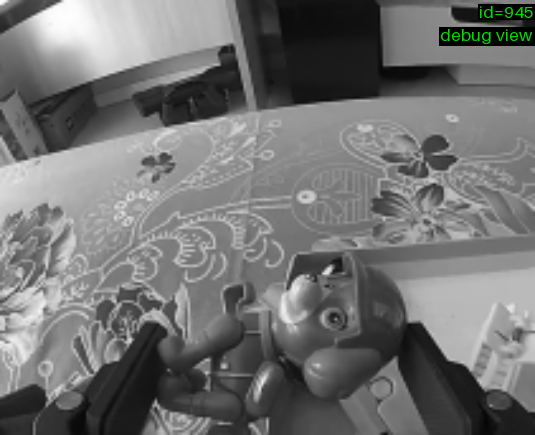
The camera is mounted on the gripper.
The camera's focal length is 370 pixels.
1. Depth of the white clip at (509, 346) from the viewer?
5 inches
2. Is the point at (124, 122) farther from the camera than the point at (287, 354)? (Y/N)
Y
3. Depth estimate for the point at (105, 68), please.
53 inches
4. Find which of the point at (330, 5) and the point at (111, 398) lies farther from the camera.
the point at (330, 5)
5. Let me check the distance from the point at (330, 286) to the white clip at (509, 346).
4 inches
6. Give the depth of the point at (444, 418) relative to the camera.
3 inches
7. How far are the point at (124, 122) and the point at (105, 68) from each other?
10 inches
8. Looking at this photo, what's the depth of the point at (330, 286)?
4 inches
